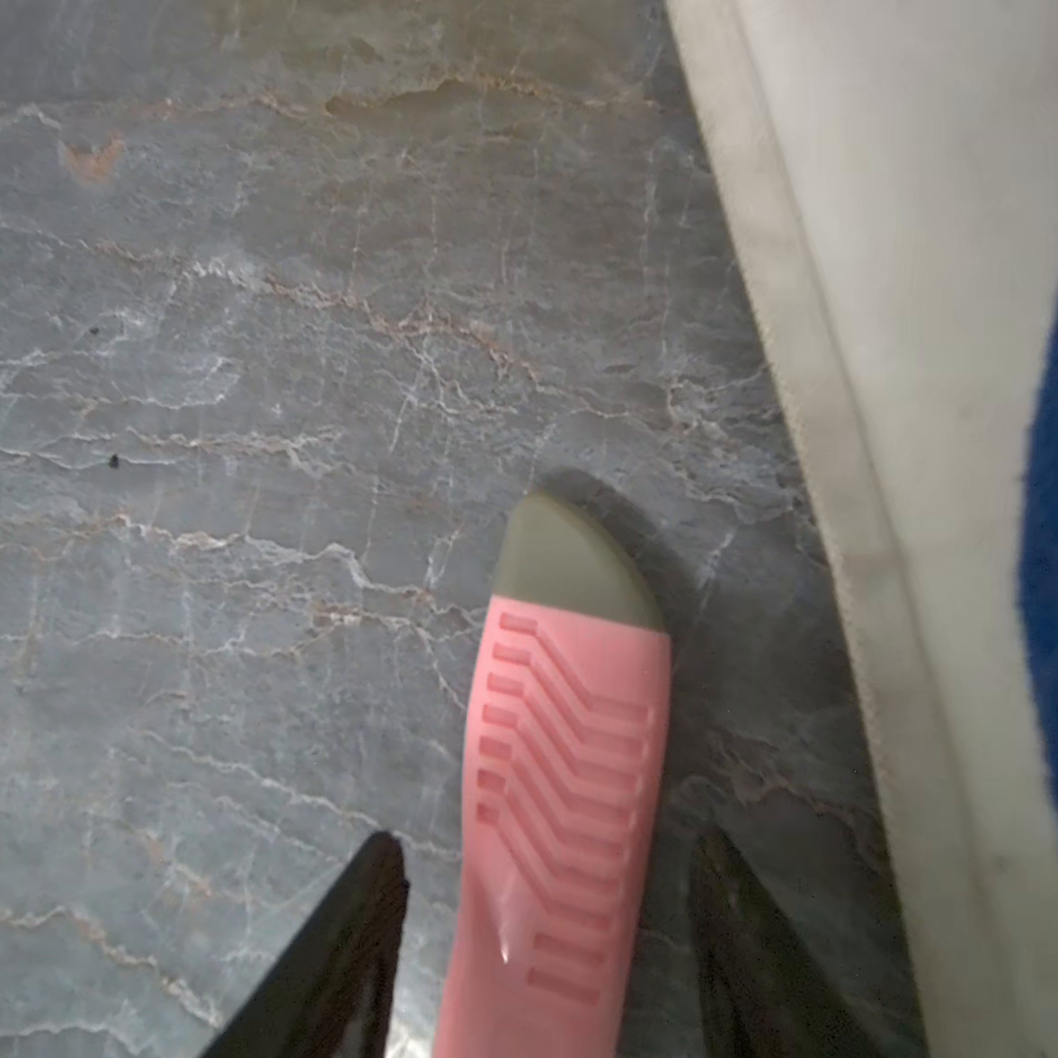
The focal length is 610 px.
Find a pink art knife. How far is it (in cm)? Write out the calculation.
Pixel: (564, 749)
Edge pixels: (463, 784), (657, 804)
Span in the image = √((657 − 463)² + (804 − 784)²) = 195 px
Real span ≈ 3.3 cm
Distance from the camera = focal length × real span / span in the image = 610 × 3.3 / 195 = 10.3 cm
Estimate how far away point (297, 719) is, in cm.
12.4
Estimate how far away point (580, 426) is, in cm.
12.8
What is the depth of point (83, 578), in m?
0.140
